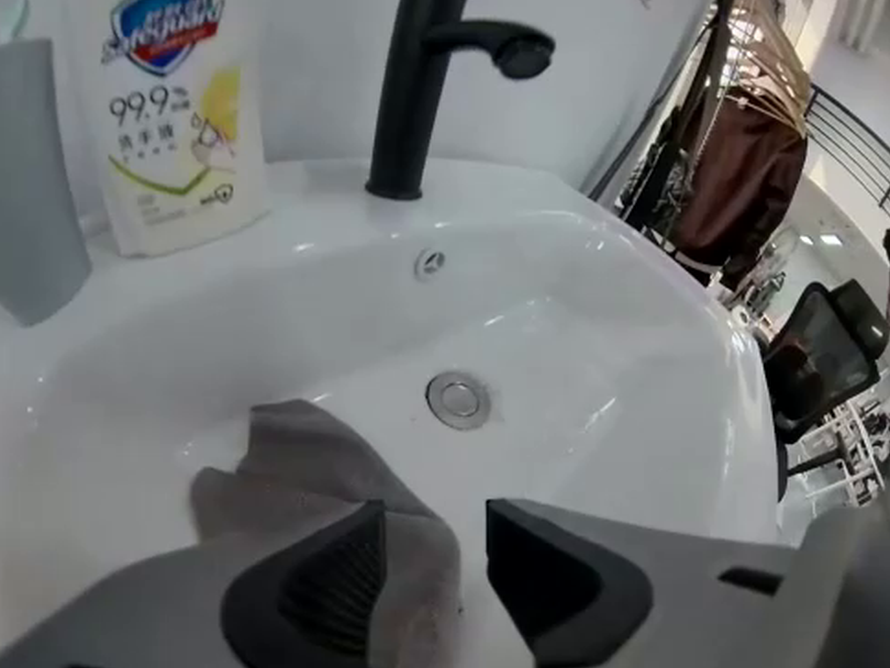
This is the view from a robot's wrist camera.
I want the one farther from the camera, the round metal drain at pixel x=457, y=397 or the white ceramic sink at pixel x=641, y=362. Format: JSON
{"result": "white ceramic sink"}
